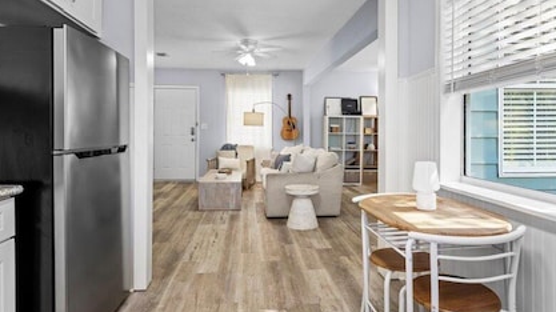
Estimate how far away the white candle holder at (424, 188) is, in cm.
197.0
